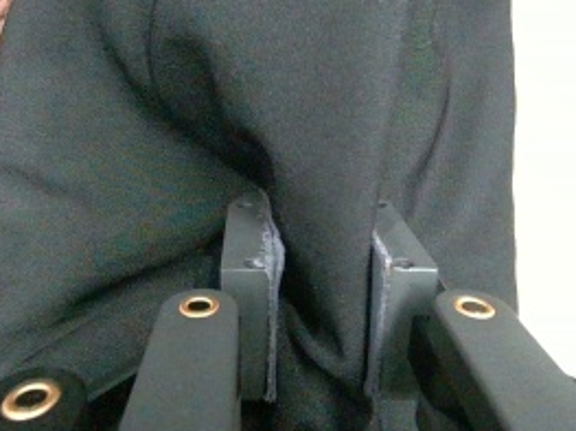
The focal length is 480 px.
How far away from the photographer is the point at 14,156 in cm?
12.4

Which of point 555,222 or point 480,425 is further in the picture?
point 555,222

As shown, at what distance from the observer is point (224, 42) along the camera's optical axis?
0.08 metres

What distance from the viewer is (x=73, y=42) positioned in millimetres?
118

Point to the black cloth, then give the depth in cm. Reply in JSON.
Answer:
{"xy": [261, 101], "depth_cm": 8.4}

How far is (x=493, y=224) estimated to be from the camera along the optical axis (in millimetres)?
128

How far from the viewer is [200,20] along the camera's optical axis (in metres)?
0.09

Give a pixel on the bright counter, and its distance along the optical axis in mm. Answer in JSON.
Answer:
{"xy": [568, 156], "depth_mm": 197}

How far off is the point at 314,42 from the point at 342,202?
0.094 feet

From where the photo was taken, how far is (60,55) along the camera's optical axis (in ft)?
0.39

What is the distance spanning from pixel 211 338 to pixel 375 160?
0.04 m

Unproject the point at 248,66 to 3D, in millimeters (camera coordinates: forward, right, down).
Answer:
(84, -7, -27)

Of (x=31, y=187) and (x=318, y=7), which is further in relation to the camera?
(x=31, y=187)

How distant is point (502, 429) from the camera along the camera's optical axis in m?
0.05

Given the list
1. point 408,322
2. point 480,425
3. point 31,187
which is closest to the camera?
point 480,425

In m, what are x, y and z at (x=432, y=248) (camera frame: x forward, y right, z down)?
(0.119, 0.035, 0.008)

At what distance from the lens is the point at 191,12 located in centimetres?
8.6

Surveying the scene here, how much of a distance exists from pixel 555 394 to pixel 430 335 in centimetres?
1.8

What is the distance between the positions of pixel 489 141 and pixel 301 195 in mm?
75
